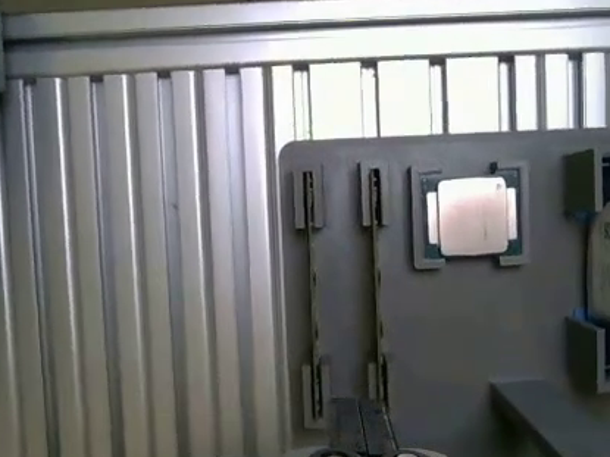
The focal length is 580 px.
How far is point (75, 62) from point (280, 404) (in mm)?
236

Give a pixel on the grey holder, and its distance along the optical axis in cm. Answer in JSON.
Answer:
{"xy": [472, 360], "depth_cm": 33.0}

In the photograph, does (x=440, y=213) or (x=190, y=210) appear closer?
(x=440, y=213)

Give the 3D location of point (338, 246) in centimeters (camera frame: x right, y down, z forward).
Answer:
(1.9, 1.0, 33.2)

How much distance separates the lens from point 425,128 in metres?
0.337

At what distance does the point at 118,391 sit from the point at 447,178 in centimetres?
23.0

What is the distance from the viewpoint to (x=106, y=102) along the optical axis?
34.3cm

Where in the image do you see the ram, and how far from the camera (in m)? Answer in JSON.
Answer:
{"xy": [377, 288], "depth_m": 0.327}

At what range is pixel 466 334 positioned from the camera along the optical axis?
32.9 centimetres

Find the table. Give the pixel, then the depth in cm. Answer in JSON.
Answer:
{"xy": [135, 259], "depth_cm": 34.5}

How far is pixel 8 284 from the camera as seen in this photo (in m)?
0.347

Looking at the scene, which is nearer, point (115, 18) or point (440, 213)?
point (440, 213)

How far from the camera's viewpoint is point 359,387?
1.087 ft

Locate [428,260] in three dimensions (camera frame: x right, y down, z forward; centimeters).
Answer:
(6.8, 1.8, 32.0)

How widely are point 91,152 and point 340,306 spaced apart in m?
0.173

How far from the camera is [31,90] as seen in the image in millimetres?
349

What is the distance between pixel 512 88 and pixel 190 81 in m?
0.188

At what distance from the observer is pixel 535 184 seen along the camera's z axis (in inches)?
12.89

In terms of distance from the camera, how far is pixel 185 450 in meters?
0.343

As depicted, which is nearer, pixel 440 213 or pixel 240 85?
pixel 440 213
